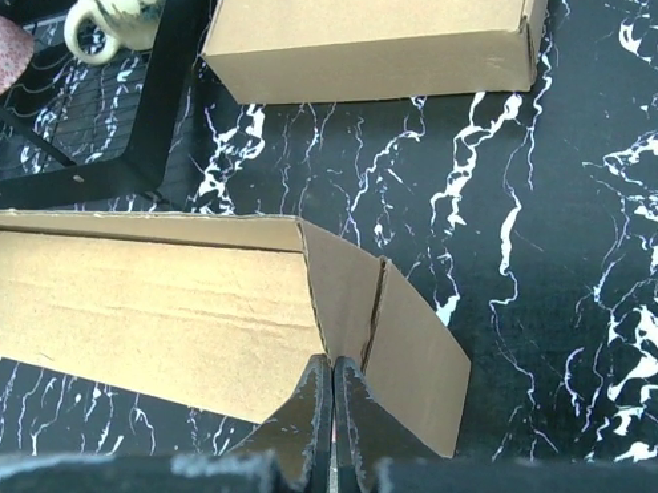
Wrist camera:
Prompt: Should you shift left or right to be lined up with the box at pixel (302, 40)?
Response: left

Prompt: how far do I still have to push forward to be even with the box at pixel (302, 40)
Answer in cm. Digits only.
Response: 32.1

